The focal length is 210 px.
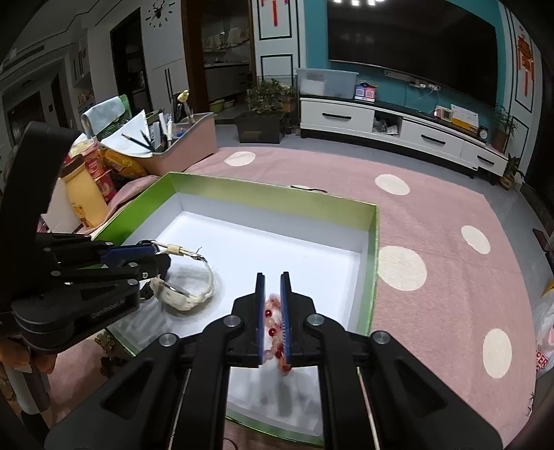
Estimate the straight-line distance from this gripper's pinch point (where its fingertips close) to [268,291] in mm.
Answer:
89

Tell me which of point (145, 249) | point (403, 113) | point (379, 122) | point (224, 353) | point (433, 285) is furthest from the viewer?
point (379, 122)

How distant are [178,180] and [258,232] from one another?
0.446 ft

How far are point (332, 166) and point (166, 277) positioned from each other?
355 mm

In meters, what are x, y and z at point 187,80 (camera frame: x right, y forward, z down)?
(-1.042, 1.965, -1.734)

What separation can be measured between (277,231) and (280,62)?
1.994 meters

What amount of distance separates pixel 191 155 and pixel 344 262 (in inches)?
15.41

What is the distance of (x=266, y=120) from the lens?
5.142 feet

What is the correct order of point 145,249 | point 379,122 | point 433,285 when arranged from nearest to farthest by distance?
1. point 145,249
2. point 433,285
3. point 379,122

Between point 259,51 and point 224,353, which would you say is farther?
point 259,51

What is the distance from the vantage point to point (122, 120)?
468 millimetres

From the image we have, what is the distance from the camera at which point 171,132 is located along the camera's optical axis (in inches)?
15.45

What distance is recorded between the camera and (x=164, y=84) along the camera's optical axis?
207.2cm

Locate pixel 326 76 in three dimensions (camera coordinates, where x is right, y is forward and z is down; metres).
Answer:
(0.402, 1.319, -1.146)

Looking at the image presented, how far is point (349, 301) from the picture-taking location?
19.5cm

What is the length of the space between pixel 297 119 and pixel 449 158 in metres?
1.415

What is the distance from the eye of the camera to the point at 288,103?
65.72 inches

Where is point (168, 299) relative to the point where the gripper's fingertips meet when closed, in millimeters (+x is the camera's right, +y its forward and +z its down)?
(-100, 44, 34)

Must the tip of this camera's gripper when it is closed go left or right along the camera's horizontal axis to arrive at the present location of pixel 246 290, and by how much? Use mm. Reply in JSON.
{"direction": "left", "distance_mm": 30}

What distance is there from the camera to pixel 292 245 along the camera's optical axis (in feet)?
0.840

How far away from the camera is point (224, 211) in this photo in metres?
0.281

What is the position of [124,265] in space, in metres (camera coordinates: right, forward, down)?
(-0.106, 0.122, 0.029)

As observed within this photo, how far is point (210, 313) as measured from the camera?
0.636 ft

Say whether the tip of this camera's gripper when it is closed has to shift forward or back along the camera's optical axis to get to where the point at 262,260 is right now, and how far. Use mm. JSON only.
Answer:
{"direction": "forward", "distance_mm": 113}

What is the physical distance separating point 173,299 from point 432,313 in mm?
267

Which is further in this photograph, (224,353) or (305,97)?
(305,97)
